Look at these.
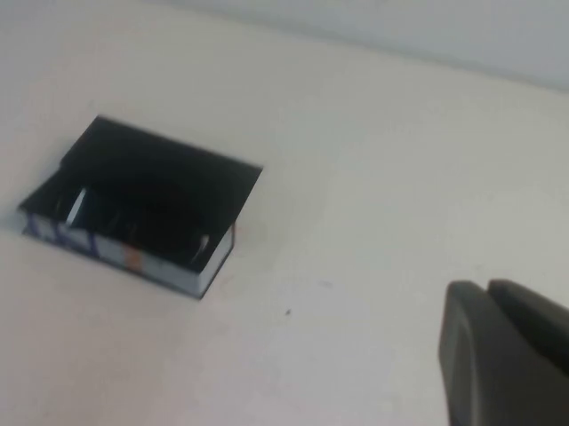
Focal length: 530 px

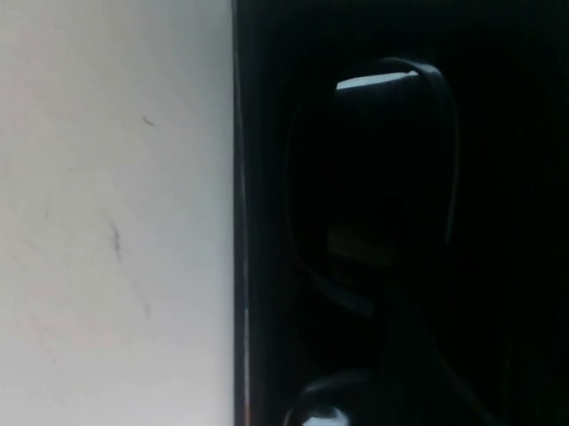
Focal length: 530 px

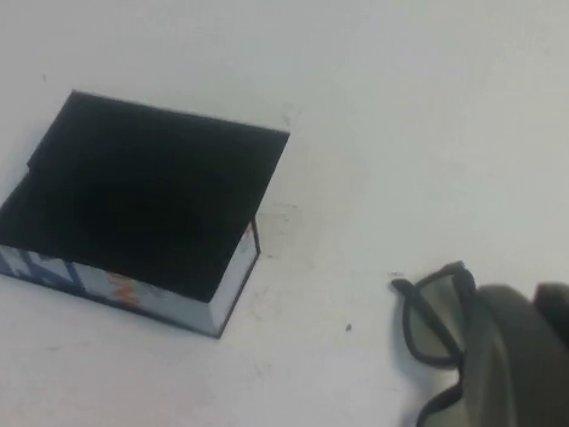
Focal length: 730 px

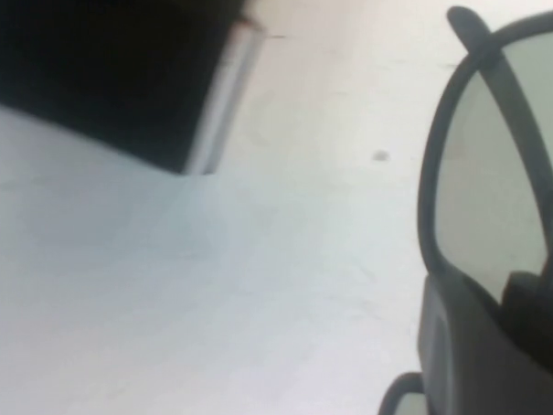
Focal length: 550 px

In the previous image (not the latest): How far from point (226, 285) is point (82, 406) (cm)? Approximately 10.6 cm.
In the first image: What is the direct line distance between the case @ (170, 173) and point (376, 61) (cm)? Somewhere around 43.2 cm.
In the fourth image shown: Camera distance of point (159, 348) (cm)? Close to 27.8 cm.
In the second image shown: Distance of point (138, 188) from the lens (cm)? I'd estimate 14.9 cm.
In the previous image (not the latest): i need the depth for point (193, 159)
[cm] Its depth is about 46.2 cm.
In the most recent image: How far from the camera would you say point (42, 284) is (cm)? Approximately 28.4 cm.
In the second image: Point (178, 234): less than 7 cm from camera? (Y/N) N
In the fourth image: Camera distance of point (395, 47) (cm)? Somewhere near 24.4 cm.
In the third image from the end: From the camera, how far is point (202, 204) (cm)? Estimated at 15.0 cm.
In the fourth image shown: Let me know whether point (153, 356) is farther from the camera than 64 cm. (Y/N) N
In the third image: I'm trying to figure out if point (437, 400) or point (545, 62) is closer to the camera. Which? It looks like point (437, 400) is nearer.
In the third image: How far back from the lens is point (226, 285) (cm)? It's 42.3 cm away.
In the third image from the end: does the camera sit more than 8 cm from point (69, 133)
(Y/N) Y
